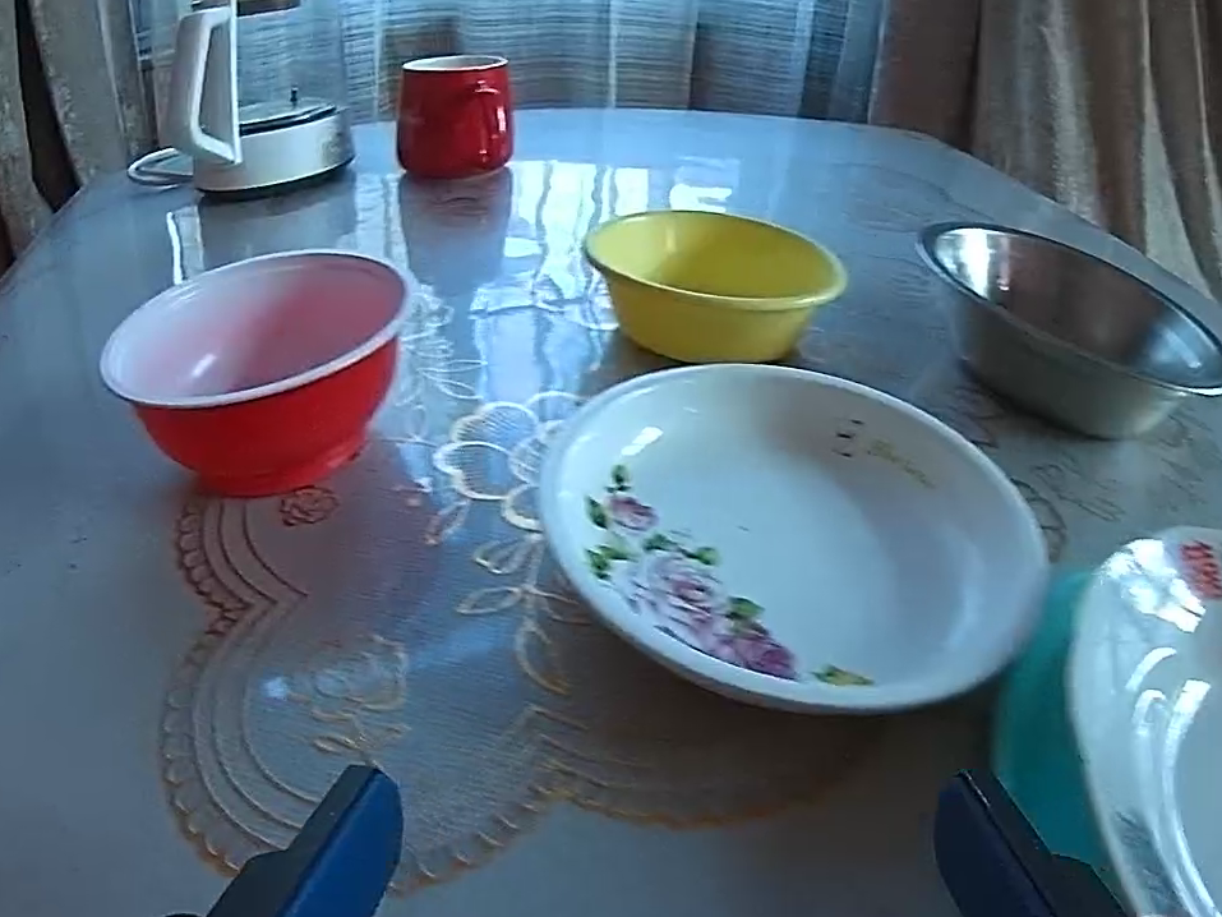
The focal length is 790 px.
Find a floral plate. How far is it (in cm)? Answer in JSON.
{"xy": [796, 538], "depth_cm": 25.0}
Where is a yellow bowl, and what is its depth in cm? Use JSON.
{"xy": [738, 262], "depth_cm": 37.1}
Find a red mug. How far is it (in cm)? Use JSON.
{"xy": [455, 123], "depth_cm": 47.4}
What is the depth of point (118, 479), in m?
0.242
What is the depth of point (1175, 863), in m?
0.139
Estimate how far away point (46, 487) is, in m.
0.235
